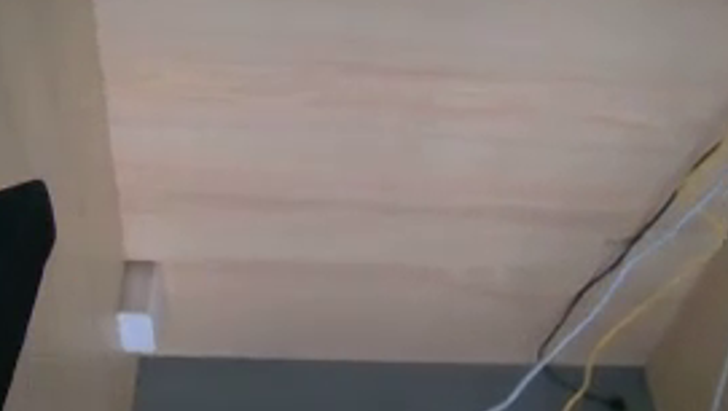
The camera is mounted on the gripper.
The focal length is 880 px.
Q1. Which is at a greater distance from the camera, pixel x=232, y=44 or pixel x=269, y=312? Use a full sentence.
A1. In terms of distance to the camera, between pixel x=232, y=44 and pixel x=269, y=312 the larger belongs to pixel x=269, y=312.

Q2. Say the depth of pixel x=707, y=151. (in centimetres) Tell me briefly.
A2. From the lens, pixel x=707, y=151 is about 107.9 centimeters away.

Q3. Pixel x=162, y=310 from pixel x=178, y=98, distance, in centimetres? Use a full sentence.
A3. Taking depth into account, pixel x=162, y=310 and pixel x=178, y=98 are 35.3 centimeters apart.

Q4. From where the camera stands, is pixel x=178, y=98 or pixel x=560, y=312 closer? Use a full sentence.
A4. Of pixel x=560, y=312 and pixel x=178, y=98, the one nearer the lens is pixel x=178, y=98.

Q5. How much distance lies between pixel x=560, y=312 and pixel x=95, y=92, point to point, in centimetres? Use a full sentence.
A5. Taking depth into account, pixel x=560, y=312 and pixel x=95, y=92 are 72.0 centimeters apart.

